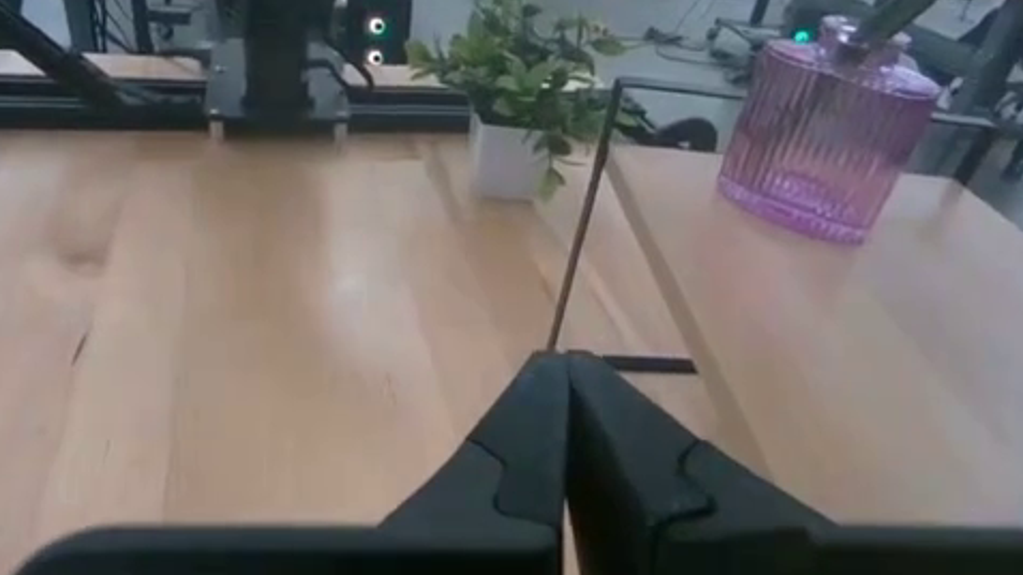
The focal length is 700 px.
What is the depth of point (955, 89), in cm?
296.8
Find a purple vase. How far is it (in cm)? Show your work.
Pixel: (831, 125)
Edges: (788, 227), (860, 46)
Span in the image = sqrt((860 - 788)**2 + (227 - 46)**2) = 195 px
True span ~ 7.6 cm
Depth = focal length * true span / span in the image = 700 * 7.6 / 195 = 27.3 cm
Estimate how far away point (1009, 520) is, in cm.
17.4
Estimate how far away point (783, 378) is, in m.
0.209
